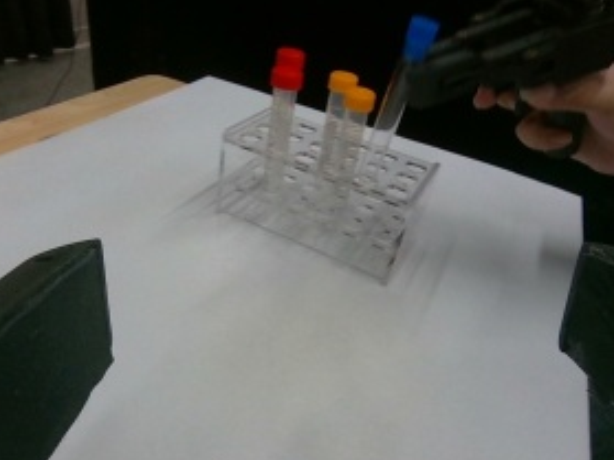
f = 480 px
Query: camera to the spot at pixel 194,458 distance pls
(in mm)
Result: 227
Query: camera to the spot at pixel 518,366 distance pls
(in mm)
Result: 314
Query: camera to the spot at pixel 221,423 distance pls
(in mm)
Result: 244
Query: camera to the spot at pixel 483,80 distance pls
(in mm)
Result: 287
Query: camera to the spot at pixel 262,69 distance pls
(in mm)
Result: 1209
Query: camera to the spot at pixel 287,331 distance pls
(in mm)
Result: 306
